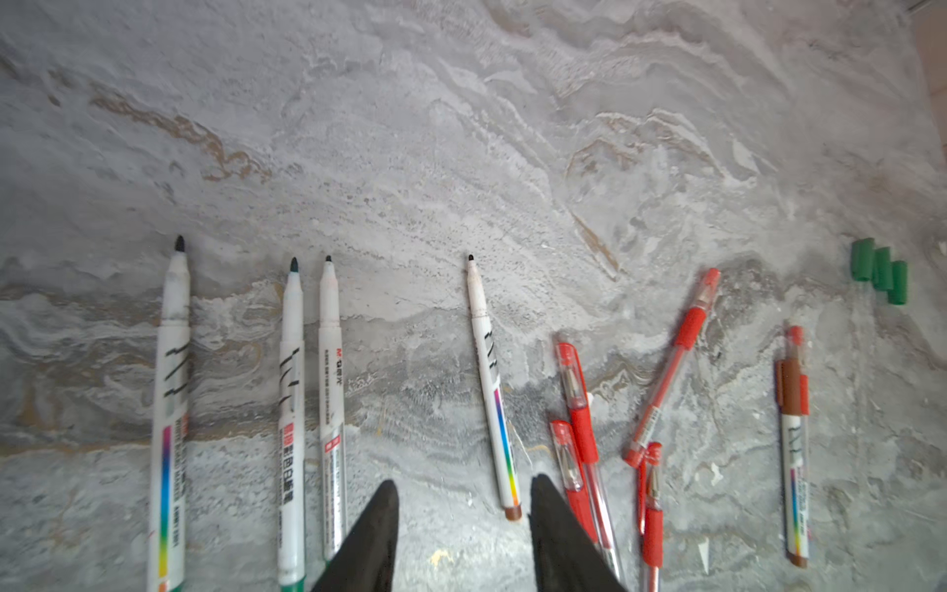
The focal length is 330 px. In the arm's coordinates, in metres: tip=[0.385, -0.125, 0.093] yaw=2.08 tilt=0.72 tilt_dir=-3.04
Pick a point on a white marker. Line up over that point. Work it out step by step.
White marker: at (291, 535)
Going straight down, the gripper lands at: (415, 438)
Offset right in the image ~ -0.052 m
Offset up in the image ~ -0.030 m
Image right, in the arm's axes = (cos(yaw), sin(yaw)) = (cos(2.08), sin(2.08)) = (-0.487, 0.873)
Image up, in the arm's axes = (-sin(yaw), cos(yaw)) = (-0.873, -0.487)
Move = offset right * image right + offset up * image up = -0.052 * (-0.487, 0.873) + (-0.030) * (-0.873, -0.487) = (0.052, -0.031) m
Target = tip + move = (0.385, -0.125) + (0.052, -0.031) = (0.437, -0.156) m
Distance to move = sqrt(0.052**2 + (-0.031)**2) = 0.061 m
Already lined up (within 0.02 m)? 0.061 >= 0.02, so no
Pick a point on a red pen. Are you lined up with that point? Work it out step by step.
Red pen: at (702, 303)
Going straight down, the gripper lands at: (415, 438)
Offset right in the image ~ 0.197 m
Offset up in the image ~ 0.073 m
Image right, in the arm's axes = (cos(yaw), sin(yaw)) = (cos(2.08), sin(2.08)) = (-0.487, 0.873)
Image up, in the arm's axes = (-sin(yaw), cos(yaw)) = (-0.873, -0.487)
Move = offset right * image right + offset up * image up = 0.197 * (-0.487, 0.873) + 0.073 * (-0.873, -0.487) = (-0.160, 0.136) m
Target = tip + move = (0.385, -0.125) + (-0.160, 0.136) = (0.225, 0.011) m
Distance to move = sqrt((-0.160)**2 + 0.136**2) = 0.210 m
Lined up (within 0.02 m)? 0.210 >= 0.02, so no
